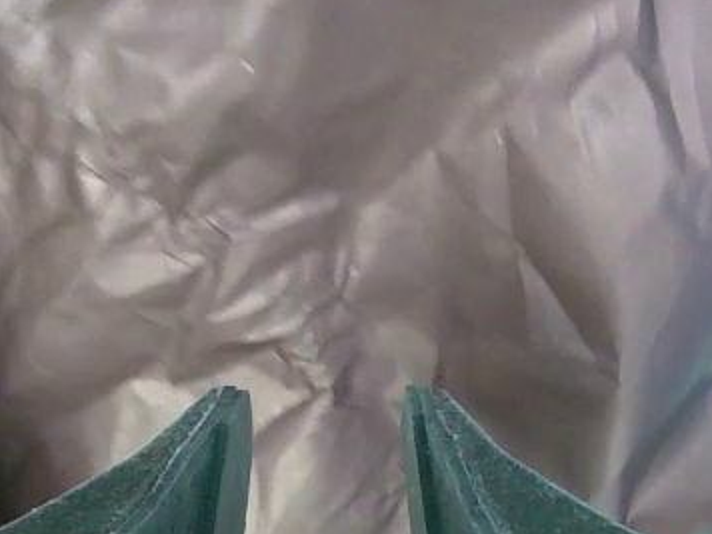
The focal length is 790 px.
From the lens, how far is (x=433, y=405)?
126 mm

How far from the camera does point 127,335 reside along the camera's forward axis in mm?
213

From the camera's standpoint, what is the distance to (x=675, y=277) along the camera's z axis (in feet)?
0.573

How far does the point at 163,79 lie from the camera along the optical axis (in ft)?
0.619

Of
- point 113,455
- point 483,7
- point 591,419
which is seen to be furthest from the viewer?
point 113,455

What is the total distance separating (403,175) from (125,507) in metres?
0.114

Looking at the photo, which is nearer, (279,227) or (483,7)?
(483,7)

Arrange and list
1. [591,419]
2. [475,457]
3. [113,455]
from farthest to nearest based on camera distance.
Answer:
[113,455], [591,419], [475,457]

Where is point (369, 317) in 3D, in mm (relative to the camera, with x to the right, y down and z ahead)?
(3, 12, 194)

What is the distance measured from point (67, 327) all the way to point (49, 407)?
0.028 metres

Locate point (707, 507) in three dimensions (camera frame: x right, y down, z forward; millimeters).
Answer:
(86, 59, 188)

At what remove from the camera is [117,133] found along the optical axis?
19.5cm

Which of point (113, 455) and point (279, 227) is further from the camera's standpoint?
point (113, 455)

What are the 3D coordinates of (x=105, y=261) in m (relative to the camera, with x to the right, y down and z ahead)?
(-0.066, -0.001, 0.207)

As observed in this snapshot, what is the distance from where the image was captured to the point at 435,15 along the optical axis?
171 millimetres

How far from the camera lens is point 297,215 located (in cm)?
19.1

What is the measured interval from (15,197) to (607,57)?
0.496 ft

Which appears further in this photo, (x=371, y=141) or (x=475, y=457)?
(x=371, y=141)

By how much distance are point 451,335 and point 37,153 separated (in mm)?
115

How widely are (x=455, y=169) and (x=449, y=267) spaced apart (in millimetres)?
23

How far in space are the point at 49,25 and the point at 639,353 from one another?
16.1 cm

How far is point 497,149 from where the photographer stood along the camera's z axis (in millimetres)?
176

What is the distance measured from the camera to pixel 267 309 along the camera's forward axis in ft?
0.656
